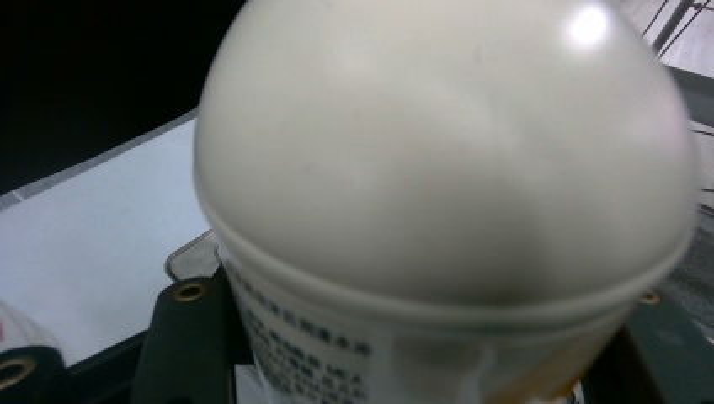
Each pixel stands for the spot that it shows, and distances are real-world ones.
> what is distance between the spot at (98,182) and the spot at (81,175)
1.0 inches
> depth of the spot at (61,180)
15.5 inches
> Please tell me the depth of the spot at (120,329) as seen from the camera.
11.3 inches
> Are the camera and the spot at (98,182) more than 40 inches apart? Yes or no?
No
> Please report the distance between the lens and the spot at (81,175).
15.7 inches
